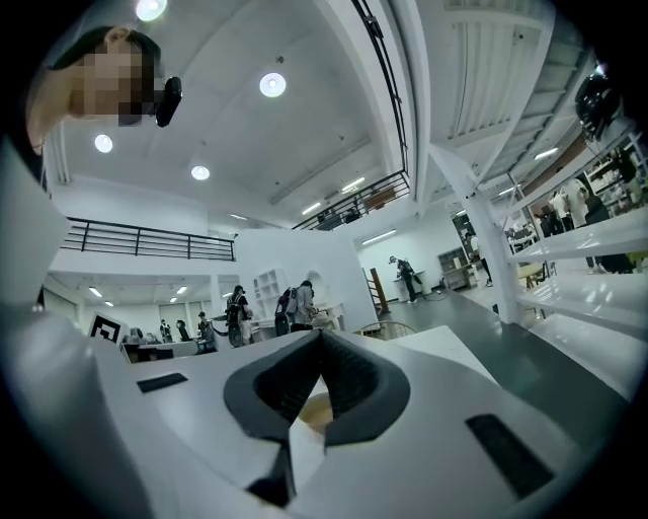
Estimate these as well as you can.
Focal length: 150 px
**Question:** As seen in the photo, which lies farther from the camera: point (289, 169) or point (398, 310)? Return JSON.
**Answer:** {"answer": "point (289, 169)"}

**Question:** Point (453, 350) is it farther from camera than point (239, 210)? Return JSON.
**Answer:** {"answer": false}

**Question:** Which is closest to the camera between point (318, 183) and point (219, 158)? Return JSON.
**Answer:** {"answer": "point (219, 158)"}

